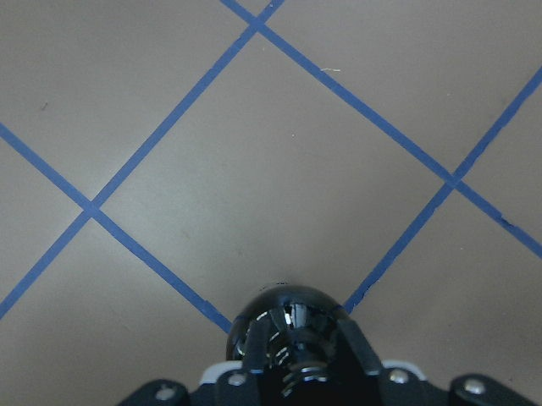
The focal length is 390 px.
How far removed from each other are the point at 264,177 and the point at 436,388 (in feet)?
0.887

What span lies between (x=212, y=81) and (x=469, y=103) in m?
0.245

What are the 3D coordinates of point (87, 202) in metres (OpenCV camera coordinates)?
(-0.176, 0.000, 0.368)

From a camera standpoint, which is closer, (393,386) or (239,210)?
(393,386)

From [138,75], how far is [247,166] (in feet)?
0.454

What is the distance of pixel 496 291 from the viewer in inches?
14.01

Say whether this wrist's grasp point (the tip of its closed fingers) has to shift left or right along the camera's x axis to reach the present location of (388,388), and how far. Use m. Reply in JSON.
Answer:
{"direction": "right", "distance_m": 0.019}

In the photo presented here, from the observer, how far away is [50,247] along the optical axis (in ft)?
1.197

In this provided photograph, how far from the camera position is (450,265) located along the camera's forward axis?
0.358m

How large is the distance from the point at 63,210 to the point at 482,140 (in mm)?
398

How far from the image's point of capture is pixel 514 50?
375 millimetres

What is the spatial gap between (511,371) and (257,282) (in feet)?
0.790

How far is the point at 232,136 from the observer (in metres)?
0.371

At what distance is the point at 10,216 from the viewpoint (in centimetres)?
36.8

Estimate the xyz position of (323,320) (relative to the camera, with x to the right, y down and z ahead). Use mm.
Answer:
(24, 58, 193)

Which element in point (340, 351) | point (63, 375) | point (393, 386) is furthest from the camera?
point (63, 375)

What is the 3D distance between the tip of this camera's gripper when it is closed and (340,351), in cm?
1.6

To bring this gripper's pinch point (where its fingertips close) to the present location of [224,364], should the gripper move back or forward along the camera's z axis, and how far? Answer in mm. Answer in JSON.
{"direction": "back", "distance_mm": 37}

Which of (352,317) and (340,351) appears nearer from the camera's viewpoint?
(340,351)

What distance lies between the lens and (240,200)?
0.366 m

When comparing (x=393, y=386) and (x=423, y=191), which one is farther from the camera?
(x=423, y=191)

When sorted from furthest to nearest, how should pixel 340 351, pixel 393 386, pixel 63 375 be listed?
1. pixel 63 375
2. pixel 340 351
3. pixel 393 386

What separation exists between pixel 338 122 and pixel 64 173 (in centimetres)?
26.4

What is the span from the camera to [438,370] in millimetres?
351

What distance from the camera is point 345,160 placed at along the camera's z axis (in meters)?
0.368

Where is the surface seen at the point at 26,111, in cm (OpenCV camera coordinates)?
(-23.9, -8.8, 37.6)

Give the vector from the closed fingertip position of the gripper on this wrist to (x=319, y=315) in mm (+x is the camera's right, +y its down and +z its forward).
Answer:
(10, -2, 33)
